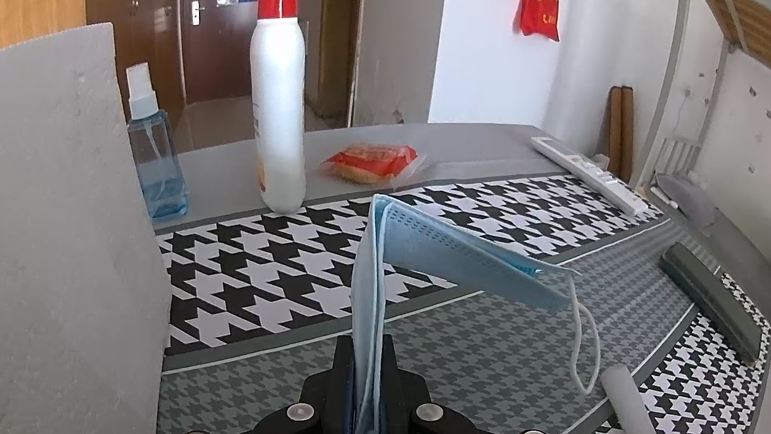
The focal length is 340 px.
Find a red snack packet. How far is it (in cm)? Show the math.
Pixel: (369, 162)
Edges: (324, 162), (408, 166)
Size in the image = sqrt((408 - 324)^2 + (166 - 162)^2) = 84 px
Real size: about 7.7 cm
Distance = focal length * real size / size in the image = 340 * 7.7 / 84 = 31.2 cm
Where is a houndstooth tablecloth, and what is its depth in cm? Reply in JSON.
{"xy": [260, 270], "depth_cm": 21.4}
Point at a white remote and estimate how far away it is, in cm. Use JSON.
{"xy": [594, 173], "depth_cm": 35.5}
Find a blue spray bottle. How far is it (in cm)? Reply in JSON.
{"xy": [155, 159], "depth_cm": 22.2}
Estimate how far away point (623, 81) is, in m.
1.502
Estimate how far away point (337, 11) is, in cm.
208.9
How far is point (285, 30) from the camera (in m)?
0.186
